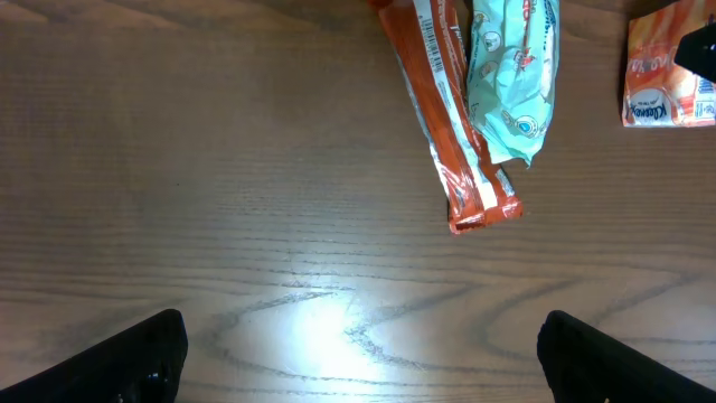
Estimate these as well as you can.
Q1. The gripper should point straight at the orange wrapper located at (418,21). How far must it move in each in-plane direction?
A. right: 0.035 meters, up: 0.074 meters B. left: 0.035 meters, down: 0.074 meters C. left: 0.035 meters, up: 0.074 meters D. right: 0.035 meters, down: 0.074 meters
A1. A. right: 0.035 meters, up: 0.074 meters

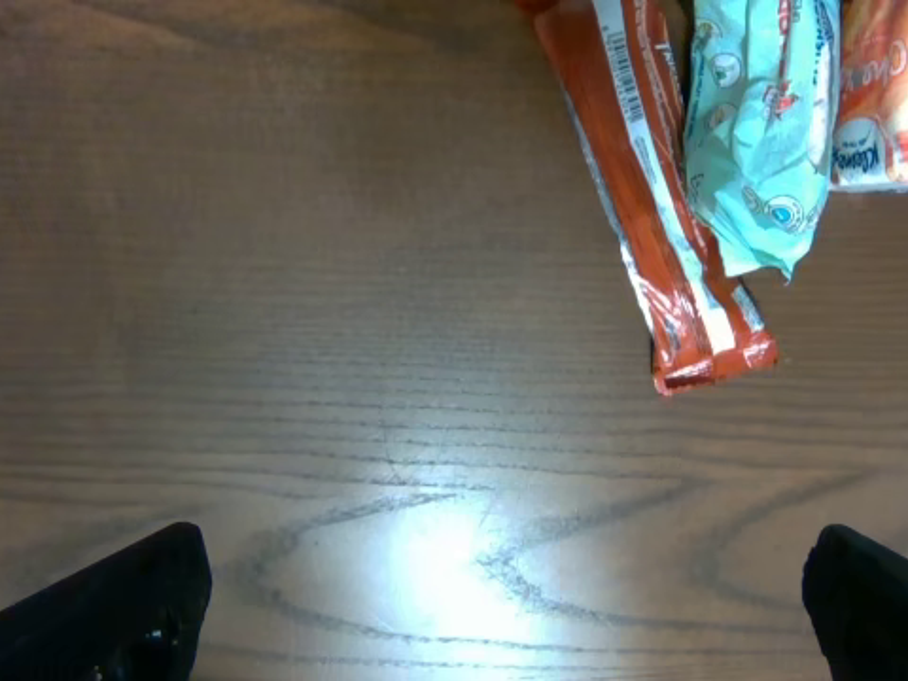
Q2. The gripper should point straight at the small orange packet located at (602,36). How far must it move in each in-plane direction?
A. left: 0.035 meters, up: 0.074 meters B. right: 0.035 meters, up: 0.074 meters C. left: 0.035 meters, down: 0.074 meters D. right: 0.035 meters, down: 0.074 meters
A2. B. right: 0.035 meters, up: 0.074 meters

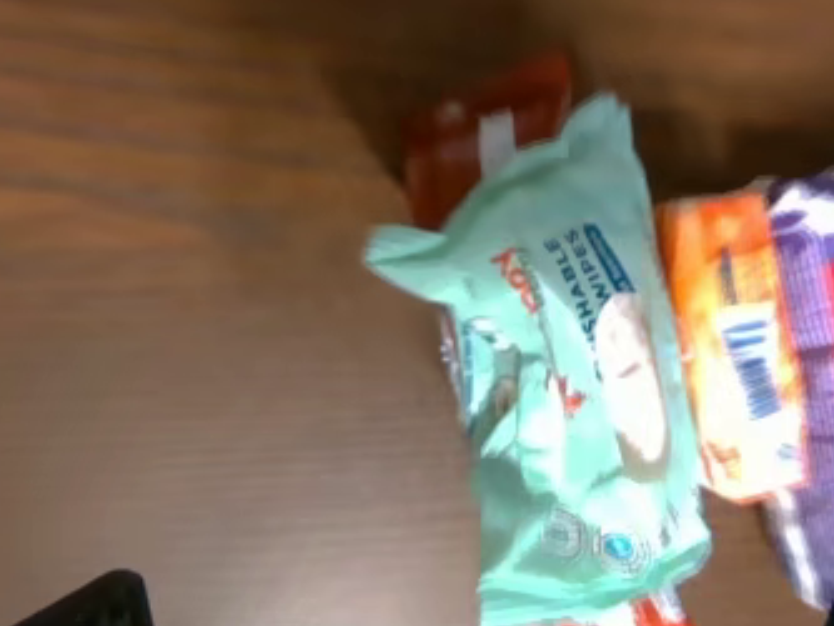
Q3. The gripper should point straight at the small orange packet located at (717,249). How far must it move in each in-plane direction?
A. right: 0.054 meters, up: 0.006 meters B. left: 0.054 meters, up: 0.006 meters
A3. A. right: 0.054 meters, up: 0.006 meters

